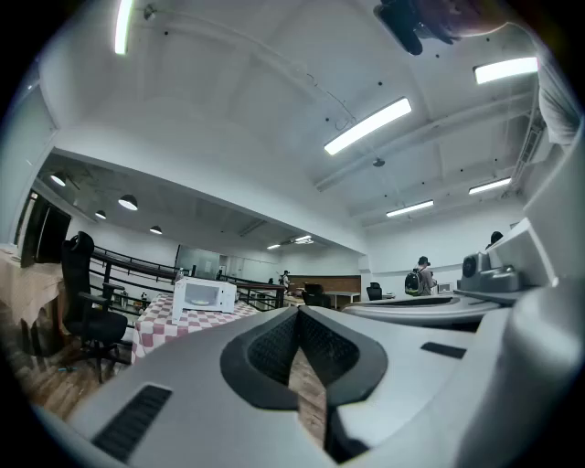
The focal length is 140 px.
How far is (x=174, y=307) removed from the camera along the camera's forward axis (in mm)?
597

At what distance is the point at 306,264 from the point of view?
6305mm

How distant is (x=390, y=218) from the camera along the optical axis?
162.94 inches

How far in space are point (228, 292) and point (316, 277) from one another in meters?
5.376

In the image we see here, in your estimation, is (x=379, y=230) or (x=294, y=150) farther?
(x=379, y=230)

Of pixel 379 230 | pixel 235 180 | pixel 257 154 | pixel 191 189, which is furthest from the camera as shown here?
pixel 379 230

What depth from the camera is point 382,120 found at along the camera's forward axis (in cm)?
115.5

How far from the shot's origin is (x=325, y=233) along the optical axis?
10.958ft

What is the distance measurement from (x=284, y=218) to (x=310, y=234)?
0.776 m

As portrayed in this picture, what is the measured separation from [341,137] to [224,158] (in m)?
1.882

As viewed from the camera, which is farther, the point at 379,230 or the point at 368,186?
the point at 379,230

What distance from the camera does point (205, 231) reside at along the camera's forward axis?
18.592 feet

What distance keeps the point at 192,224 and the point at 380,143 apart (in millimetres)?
7107

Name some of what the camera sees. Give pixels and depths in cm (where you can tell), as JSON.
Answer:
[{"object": "microwave", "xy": [205, 297], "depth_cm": 109.2}, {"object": "backpack", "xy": [412, 281]}]

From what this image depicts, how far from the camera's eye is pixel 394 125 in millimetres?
1708

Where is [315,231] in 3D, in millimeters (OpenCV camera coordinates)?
(501, -134, 3107)

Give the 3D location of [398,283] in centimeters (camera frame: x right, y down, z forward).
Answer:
(339.3, 150.6, 375.4)

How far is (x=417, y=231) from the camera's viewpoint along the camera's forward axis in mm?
3579
